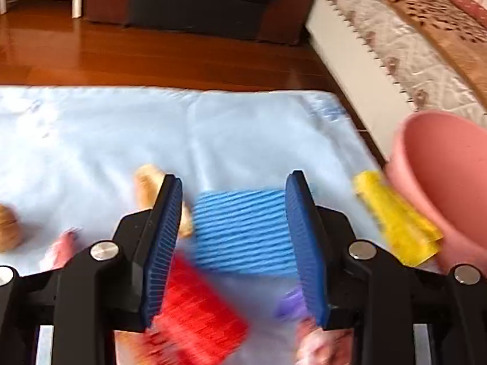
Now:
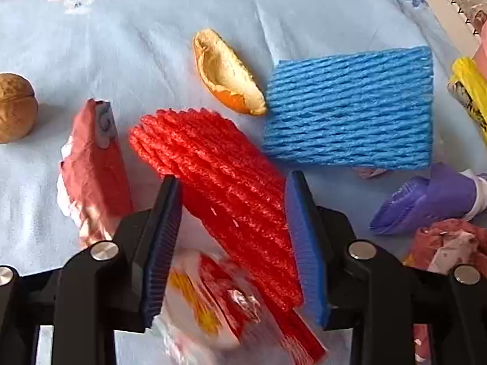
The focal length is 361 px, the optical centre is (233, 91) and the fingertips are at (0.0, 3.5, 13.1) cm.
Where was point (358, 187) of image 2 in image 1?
[265, 286]
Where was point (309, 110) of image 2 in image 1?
[222, 233]
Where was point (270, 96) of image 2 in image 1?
[195, 221]
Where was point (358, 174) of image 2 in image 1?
[264, 276]
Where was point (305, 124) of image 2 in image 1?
[221, 242]
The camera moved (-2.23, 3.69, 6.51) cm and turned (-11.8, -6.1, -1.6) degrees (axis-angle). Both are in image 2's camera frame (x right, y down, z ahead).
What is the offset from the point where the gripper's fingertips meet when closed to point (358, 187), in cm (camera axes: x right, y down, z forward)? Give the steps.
Match in image 1: (265, 286)
Lens distortion: too large to triangulate
Estimated depth: about 18.4 cm
Right of the camera: about 6.9 cm
Down from the camera: about 5.2 cm
Offset = (right, down, depth) - fingertips = (6.9, 5.2, 18.4) - (0.0, 3.5, 13.1) = (6.9, 1.7, 5.3) cm
Would the fingertips close on that exact spot? no
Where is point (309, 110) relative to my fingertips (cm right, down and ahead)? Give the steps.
Match in image 1: (222, 233)
Lens distortion: small
With the camera's turn undone = (222, 233) rotated by (11.8, 6.1, 1.6) degrees = (257, 153)
Disparity in x = 257 - 309 = -52 px
Pixels from centre = 257 - 233 = 24 px
Depth = (focal length * move right - pixels from centre * move ahead) / disparity = (361 * (-2.23) - 24 * 6.51) / (-52) = (-805.03 - 156.24) / (-52) = -961.27 / (-52) = 18.5 cm
Right of the camera = (x - centre x) * depth / focal length = (309 - 233) * 18.5 / 361 = 3.9 cm
Down from the camera = (y - centre y) * depth / focal length = (110 - 91) * 18.5 / 361 = 1.0 cm
Offset = (right, down, depth) - fingertips = (3.9, 1.0, 18.5) - (0.0, 3.5, 13.1) = (3.9, -2.5, 5.4) cm
Would the fingertips close on that exact spot? no
